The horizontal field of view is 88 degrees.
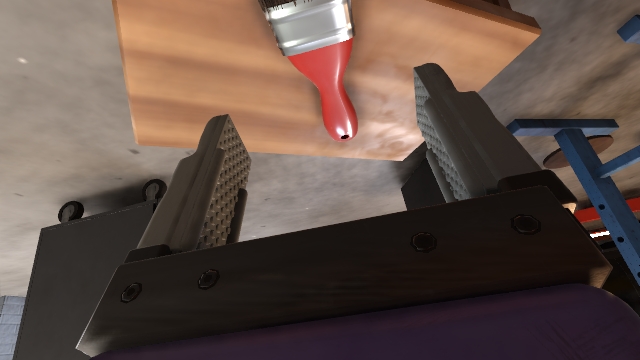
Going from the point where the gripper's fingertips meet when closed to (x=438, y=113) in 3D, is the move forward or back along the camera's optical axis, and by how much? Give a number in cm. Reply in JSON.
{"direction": "back", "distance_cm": 4.3}

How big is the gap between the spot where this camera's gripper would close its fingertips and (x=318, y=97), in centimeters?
13.9

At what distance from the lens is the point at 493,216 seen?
2.41 inches

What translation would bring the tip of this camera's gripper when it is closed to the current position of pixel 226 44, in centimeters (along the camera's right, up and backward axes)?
(-6.5, 6.2, -7.0)

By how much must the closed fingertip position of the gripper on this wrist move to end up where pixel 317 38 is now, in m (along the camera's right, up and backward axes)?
(-0.004, 0.061, -0.057)

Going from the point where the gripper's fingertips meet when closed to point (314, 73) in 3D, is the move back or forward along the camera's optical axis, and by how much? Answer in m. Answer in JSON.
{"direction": "forward", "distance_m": 0.087}

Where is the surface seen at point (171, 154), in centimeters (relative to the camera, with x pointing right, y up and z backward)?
(-53.5, 9.2, -118.7)

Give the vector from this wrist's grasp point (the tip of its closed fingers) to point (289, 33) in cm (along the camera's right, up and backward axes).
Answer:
(-2.1, 6.2, -5.1)

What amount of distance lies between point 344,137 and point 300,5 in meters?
0.15

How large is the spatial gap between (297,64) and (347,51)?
3.6 cm

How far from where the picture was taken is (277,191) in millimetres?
1608

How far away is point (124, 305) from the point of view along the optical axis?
68mm

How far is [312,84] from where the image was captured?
0.879 feet

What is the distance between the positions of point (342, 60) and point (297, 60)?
0.105 feet

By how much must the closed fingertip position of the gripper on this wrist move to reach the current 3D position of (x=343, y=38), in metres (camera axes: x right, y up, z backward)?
(0.013, 0.063, -0.061)

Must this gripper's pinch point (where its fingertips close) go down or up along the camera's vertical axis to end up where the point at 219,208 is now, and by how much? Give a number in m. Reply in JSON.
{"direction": "down", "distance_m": 0.039}

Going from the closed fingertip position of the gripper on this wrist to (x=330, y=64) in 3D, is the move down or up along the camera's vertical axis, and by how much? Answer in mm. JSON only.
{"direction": "up", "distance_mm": 53}

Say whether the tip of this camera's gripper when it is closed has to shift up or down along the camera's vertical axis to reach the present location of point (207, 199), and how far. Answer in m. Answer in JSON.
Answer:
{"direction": "down", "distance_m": 0.035}

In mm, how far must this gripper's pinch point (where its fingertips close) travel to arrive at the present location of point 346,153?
228

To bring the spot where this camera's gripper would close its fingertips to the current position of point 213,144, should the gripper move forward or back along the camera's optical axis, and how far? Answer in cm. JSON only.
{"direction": "back", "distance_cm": 2.1}
